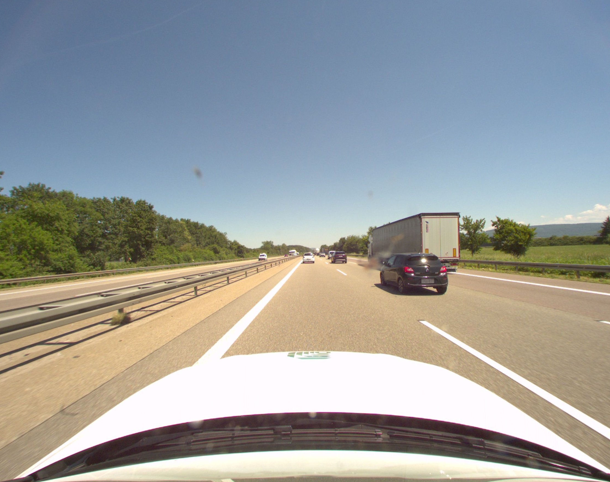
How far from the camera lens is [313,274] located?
18.2m

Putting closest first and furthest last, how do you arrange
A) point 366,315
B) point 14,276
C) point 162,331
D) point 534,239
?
1. point 162,331
2. point 366,315
3. point 14,276
4. point 534,239

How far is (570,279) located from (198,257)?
61442 mm

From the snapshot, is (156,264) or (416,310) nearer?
(416,310)

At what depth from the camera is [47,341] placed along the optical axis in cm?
483

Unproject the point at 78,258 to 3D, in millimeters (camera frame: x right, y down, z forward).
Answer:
(-24262, 1934, 28567)

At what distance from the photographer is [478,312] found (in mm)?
6447

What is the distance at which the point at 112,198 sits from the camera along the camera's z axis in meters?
58.7

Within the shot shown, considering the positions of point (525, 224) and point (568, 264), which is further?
point (525, 224)

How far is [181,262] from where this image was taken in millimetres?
51066

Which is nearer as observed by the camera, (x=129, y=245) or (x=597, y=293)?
(x=597, y=293)

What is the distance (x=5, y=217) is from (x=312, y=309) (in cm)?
3931

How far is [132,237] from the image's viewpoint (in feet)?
130

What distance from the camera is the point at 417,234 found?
59.3ft

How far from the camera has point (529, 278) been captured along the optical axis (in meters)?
14.0

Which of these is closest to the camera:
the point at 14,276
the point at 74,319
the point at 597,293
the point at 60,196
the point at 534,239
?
the point at 74,319

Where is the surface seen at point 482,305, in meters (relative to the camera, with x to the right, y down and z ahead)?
(4.88, 1.76, 7.25)

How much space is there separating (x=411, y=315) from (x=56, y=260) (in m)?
34.2

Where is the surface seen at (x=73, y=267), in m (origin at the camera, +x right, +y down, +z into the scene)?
(-24.39, 2.75, 27.97)

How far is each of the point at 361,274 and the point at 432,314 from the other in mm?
11187

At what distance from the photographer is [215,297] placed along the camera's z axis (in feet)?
31.1

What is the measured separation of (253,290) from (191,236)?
73189 mm

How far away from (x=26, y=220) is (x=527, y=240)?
50522 millimetres
